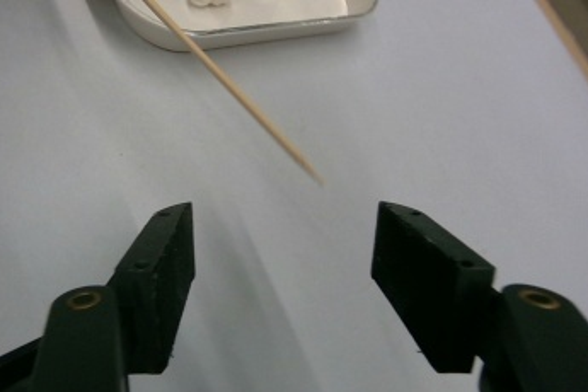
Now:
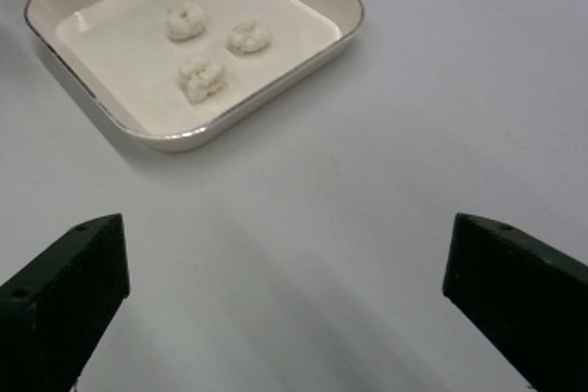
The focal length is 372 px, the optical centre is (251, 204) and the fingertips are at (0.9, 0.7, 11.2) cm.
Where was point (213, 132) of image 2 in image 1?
[203, 43]
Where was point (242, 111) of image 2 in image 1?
[239, 38]
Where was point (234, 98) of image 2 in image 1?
[232, 20]
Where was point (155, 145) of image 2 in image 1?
[140, 28]
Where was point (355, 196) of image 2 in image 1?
[308, 163]
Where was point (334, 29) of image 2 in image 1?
[342, 4]
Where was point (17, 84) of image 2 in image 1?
out of view
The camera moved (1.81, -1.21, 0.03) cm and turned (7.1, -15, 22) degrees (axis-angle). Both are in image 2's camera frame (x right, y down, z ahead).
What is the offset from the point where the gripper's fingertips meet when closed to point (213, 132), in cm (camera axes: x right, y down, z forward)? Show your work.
Same point in image 1: (203, 43)
Lens distortion: small
Without the rotation = (203, 43) rotated by (-7.1, 15, -22) degrees = (253, 106)
Disparity in x = 253 - 213 = 40 px
Pixels from centre = 253 - 251 = 2 px
Depth = (focal length · move right - pixels from centre · move ahead) / disparity = (372 · 1.81 - 2 · 0.03) / 40 = (673.32 - 0.06) / 40 = 673.26 / 40 = 16.8 cm
Right of the camera = (x - centre x) · depth / focal length = (213 - 251) · 16.8 / 372 = -1.7 cm
Down from the camera = (y - centre y) · depth / focal length = (132 - 204) · 16.8 / 372 = -3.3 cm
Offset = (right, down, depth) - fingertips = (-1.7, -3.3, 16.8) - (0.9, 0.7, 11.2) = (-2.6, -4.0, 5.6) cm
Between the fingers? no
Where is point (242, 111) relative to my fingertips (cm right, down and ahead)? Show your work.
Same point in image 1: (239, 38)
Lens distortion: small
Without the rotation = (239, 38) rotated by (-7.1, 15, -22) degrees = (283, 87)
Disparity in x = 283 - 242 = 41 px
Pixels from centre = 283 - 251 = 32 px
Depth = (focal length · move right - pixels from centre · move ahead) / disparity = (372 · 1.81 - 32 · 0.03) / 41 = (673.32 - 0.96) / 41 = 672.36 / 41 = 16.4 cm
Right of the camera = (x - centre x) · depth / focal length = (242 - 251) · 16.4 / 372 = -0.4 cm
Down from the camera = (y - centre y) · depth / focal length = (111 - 204) · 16.4 / 372 = -4.1 cm
Offset = (right, down, depth) - fingertips = (-0.4, -4.1, 16.4) - (0.9, 0.7, 11.2) = (-1.3, -4.8, 5.2) cm
Between the fingers? no
